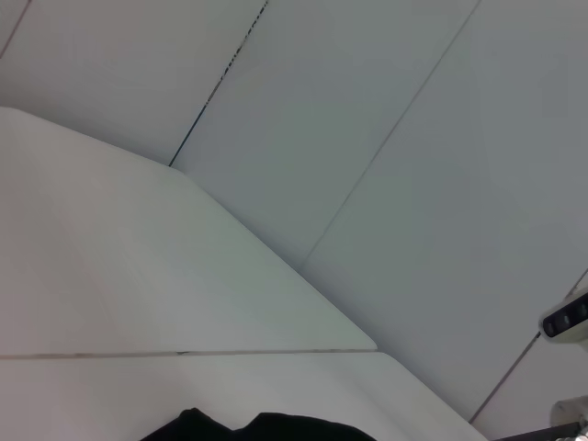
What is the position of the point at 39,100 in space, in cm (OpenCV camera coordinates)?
(-39.8, -19.8, 90.9)

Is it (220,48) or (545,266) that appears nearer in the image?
(545,266)

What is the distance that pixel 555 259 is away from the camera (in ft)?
2.660

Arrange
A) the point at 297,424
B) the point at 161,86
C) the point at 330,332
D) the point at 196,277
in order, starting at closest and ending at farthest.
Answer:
the point at 297,424, the point at 196,277, the point at 330,332, the point at 161,86

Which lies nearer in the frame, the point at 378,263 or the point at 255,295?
the point at 255,295

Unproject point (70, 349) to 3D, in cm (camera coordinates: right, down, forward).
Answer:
(-15.9, 9.2, 41.3)

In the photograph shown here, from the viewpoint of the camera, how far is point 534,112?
33.33 inches

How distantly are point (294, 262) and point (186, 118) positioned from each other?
0.369 m

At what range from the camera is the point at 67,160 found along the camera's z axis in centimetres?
78.0

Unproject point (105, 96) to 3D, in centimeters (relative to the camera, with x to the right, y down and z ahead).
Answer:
(-31.7, -22.1, 98.1)

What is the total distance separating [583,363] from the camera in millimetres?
779

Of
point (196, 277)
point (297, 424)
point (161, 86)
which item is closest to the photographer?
point (297, 424)

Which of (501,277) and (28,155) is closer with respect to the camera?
(28,155)

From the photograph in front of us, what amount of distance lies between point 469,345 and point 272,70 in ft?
2.006

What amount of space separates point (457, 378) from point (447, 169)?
326mm

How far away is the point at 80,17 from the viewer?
34.93 inches

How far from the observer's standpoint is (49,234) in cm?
55.0

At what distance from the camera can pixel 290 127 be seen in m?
1.045

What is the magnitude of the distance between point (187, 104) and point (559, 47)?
0.656 m

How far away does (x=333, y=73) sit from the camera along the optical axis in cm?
101.4

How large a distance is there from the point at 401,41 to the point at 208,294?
0.572m

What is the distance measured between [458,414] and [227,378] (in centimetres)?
46.4

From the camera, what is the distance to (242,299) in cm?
70.3
